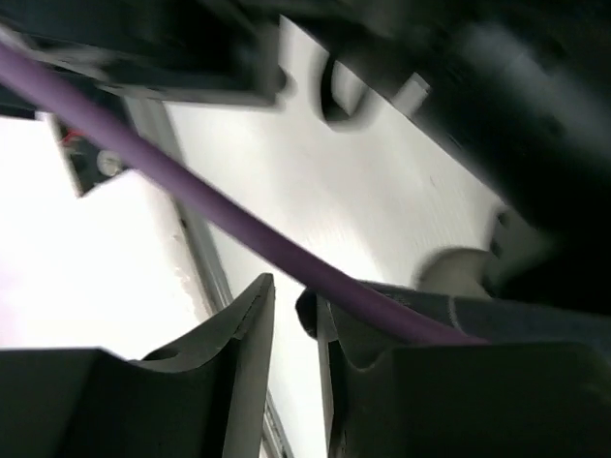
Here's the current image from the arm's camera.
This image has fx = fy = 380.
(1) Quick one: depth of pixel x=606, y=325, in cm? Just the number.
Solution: 9.5
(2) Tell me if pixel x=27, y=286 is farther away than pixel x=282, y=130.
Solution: Yes
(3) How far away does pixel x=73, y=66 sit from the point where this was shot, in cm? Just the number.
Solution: 10.3
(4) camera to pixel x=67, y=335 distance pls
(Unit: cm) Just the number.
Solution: 48.3
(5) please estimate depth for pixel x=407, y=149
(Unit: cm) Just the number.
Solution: 30.1
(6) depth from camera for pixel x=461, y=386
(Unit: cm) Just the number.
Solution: 3.0
